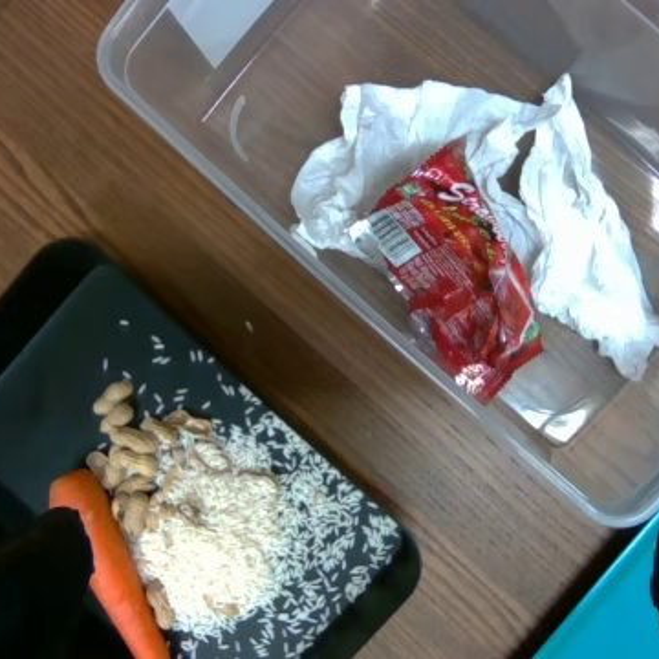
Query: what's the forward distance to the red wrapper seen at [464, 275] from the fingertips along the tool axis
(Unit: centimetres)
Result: Around 22.4 centimetres to go.
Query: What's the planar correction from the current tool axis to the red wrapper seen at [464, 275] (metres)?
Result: The sideways and vertical offset from the gripper's axis to the red wrapper seen at [464, 275] is 0.047 metres right and 0.040 metres down.
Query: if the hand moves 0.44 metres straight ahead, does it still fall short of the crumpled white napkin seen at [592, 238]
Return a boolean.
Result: False
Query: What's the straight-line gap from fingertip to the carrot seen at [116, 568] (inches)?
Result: Close to 11.7 inches.
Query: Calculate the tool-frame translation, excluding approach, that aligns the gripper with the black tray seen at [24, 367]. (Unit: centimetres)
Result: In the tool frame, pointing the fingers straight at the black tray seen at [24, 367] calls for a shift of 21.1 centimetres left and 10.4 centimetres down.
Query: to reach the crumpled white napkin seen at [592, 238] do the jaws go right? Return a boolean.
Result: True
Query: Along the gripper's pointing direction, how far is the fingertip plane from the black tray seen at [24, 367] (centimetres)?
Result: 23.9 centimetres ahead.
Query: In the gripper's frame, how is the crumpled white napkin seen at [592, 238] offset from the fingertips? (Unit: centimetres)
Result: It's 11.6 centimetres right, 2.3 centimetres down and 23.5 centimetres forward.
